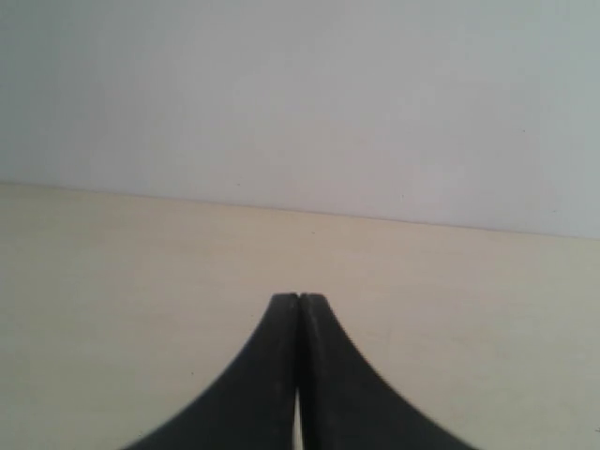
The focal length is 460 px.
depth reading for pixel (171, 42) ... 23.7 inches
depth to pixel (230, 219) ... 25.9 inches
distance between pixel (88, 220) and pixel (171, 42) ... 10.0 inches
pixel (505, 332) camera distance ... 19.6 inches
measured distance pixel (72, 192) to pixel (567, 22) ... 28.2 inches
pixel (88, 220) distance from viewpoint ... 23.7 inches
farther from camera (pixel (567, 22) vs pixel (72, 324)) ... pixel (567, 22)
